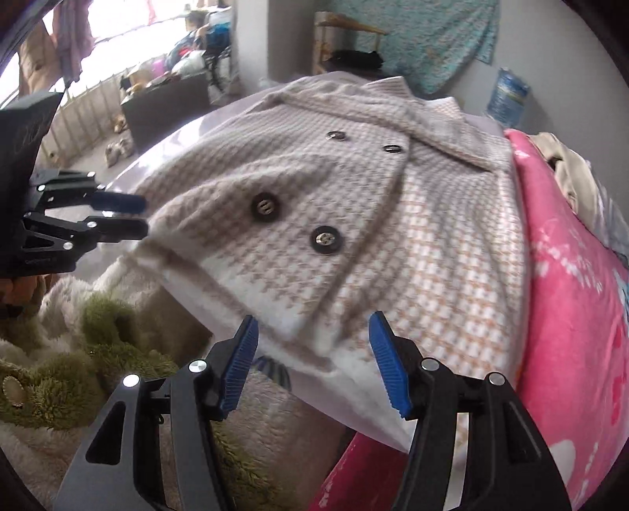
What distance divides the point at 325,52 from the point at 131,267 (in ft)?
5.311

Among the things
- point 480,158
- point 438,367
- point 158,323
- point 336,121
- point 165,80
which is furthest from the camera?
point 165,80

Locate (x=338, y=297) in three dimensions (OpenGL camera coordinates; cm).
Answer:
(1.9, -2.7, -17.6)

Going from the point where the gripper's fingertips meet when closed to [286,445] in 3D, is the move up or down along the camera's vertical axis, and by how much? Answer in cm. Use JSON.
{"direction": "down", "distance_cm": 9.7}

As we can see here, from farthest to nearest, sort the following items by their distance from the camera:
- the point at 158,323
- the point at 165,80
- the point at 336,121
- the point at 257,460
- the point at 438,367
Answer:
the point at 165,80 → the point at 336,121 → the point at 158,323 → the point at 257,460 → the point at 438,367

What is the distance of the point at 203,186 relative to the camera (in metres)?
0.203

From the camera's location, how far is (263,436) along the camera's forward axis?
0.457 ft

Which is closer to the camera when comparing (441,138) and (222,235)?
(222,235)

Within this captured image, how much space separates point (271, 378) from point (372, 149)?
28.3 centimetres

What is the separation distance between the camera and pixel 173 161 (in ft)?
0.818

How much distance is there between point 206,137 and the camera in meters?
0.300

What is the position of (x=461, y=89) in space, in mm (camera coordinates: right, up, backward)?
(1105, 1269, -1194)

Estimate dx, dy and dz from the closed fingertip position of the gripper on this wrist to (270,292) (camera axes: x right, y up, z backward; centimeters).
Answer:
(-3.1, 1.4, -4.3)

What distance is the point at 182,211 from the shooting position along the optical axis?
0.185 metres

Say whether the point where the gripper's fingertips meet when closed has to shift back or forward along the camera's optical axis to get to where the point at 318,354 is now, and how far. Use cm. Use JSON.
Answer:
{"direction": "forward", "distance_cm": 3.2}

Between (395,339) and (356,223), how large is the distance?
0.136 meters

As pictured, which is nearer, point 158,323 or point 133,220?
point 133,220

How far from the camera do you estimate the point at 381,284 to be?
18.7 centimetres

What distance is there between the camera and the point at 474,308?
165 mm

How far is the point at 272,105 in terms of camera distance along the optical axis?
0.381 meters

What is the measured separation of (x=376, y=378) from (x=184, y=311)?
0.176 meters

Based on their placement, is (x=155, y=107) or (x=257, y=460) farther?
(x=155, y=107)

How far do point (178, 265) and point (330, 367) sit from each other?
156 mm

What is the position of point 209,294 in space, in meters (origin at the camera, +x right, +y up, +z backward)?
(-0.086, -0.028, -0.190)

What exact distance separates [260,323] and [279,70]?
1.843 m

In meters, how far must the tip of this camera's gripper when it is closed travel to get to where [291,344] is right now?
0.042

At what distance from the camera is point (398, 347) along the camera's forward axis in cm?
8.6
